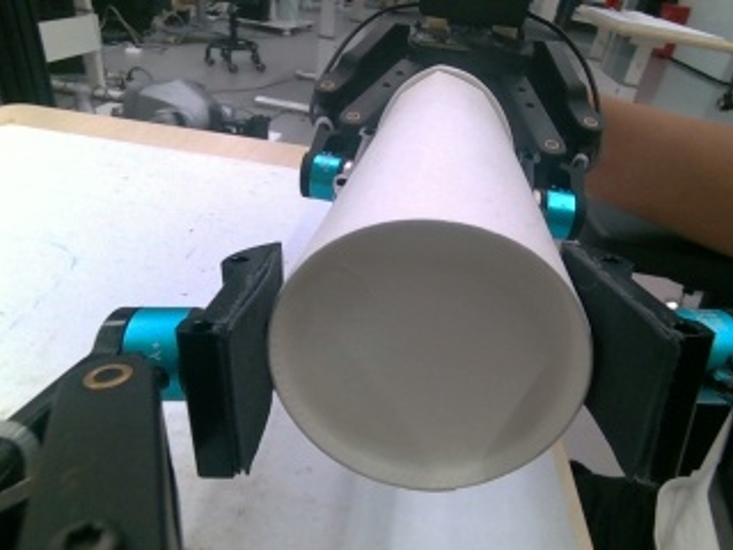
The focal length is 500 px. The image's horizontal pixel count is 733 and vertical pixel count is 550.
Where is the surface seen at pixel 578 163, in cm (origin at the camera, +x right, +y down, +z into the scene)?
(7.6, -4.0, 17.6)

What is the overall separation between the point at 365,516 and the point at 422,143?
0.564 feet

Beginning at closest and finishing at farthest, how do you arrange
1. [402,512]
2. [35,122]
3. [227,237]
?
[402,512], [227,237], [35,122]

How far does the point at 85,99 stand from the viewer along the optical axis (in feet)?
7.422

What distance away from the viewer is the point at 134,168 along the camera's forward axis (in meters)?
0.466

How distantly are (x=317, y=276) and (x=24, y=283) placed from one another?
31.3 cm

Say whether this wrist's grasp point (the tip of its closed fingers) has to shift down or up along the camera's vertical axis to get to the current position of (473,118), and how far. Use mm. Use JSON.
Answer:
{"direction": "up", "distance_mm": 51}

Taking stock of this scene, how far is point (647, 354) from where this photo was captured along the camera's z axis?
0.242ft

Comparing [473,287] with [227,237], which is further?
[227,237]

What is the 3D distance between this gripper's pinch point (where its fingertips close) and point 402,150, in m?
0.035

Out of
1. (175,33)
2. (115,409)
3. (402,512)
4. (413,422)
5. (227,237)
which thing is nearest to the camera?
(115,409)

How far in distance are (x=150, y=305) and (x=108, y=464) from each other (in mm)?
277

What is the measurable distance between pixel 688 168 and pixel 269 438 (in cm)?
29.3

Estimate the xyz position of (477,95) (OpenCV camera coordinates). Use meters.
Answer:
(0.040, -0.065, 0.177)

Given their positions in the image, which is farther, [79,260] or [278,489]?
[79,260]

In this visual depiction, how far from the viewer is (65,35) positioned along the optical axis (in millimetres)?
2154

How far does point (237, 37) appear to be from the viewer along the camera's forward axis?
11.089 feet

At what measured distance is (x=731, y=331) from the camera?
77 millimetres

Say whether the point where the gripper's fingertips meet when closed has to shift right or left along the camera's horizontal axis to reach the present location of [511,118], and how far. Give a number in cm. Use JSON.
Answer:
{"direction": "right", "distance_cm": 4.3}

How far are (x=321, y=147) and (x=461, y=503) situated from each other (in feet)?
0.547

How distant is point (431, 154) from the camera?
3.77 inches

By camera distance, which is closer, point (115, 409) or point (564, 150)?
point (115, 409)

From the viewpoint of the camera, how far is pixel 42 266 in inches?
12.93

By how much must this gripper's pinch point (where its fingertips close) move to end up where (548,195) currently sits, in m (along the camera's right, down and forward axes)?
(0.050, -0.034, 0.055)

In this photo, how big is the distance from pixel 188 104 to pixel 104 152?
5.005 feet

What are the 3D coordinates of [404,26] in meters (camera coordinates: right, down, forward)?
(0.016, -0.101, 0.201)

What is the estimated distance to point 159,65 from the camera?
3065 mm
